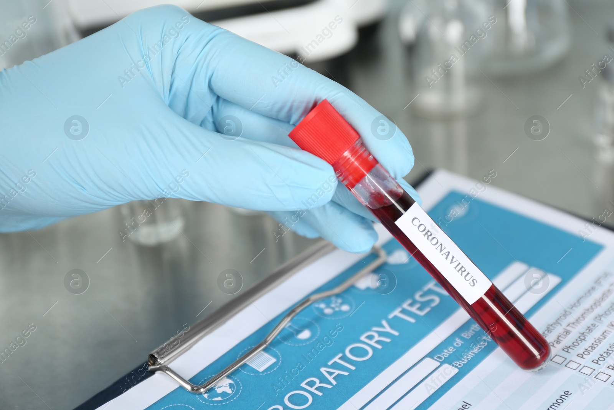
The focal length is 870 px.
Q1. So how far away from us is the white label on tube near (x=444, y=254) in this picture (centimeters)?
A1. 25.8

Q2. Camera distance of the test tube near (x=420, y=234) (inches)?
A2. 10.2

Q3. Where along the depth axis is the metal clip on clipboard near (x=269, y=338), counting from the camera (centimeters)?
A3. 27.1

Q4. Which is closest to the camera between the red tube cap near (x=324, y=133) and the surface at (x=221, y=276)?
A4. red tube cap near (x=324, y=133)

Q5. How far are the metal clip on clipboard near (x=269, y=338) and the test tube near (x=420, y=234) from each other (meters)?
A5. 0.057

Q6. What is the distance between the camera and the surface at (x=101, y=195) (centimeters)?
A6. 27.7

